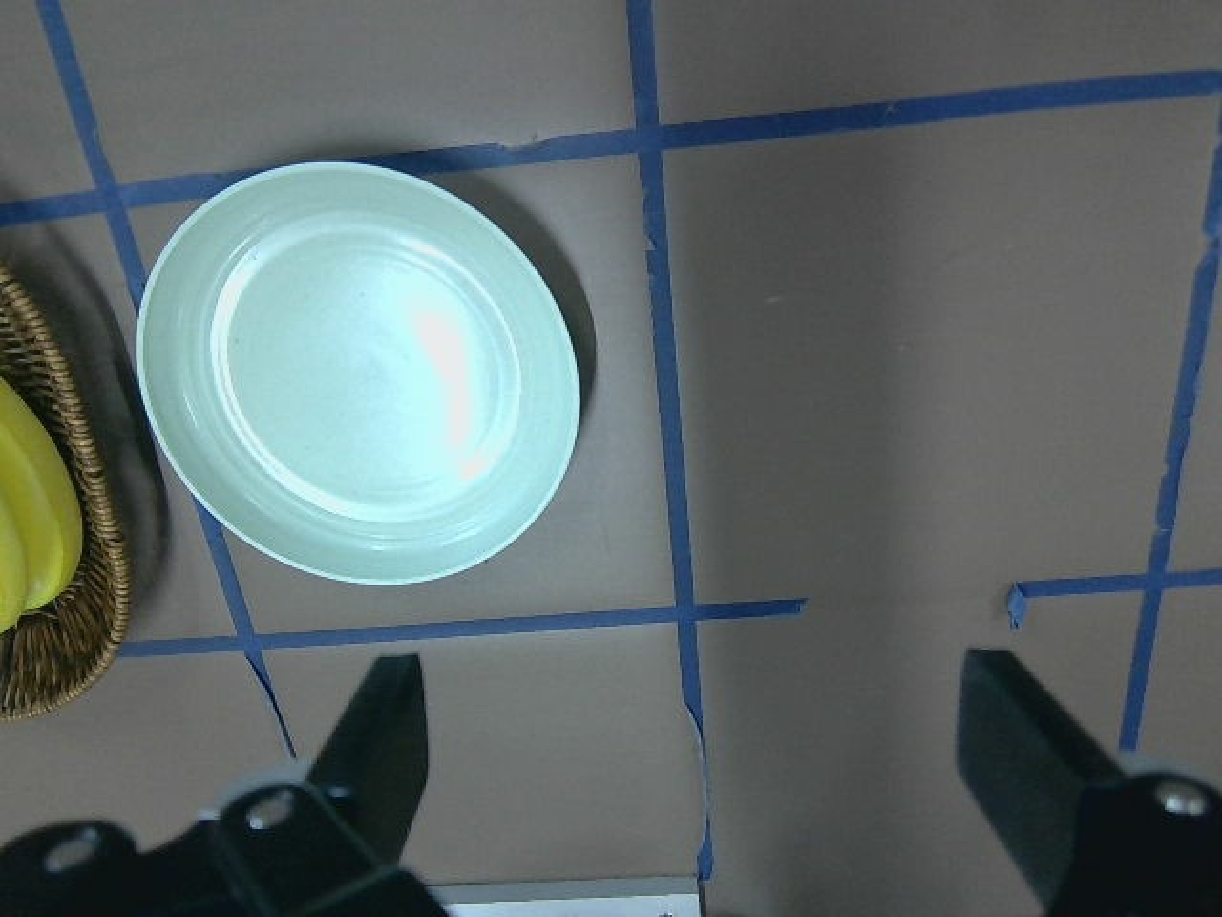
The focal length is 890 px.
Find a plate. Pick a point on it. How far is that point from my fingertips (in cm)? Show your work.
Where the fingertips would meet: at (690, 672), depth ≈ 15.9 cm
Plate: at (358, 371), depth ≈ 41.1 cm
Ahead = object depth − fingertip depth = 41.1 − 15.9 = 25.2 cm
Right of the fingertips ≈ -13.5 cm
Down from the fingertips ≈ -7.7 cm
Total distance = √(ahead² + right² + down²) = √(25.2² + (-13.5)² + (-7.7)²) = 29.6 cm
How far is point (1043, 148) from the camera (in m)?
0.37
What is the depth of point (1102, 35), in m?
0.35
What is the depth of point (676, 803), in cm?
51.8
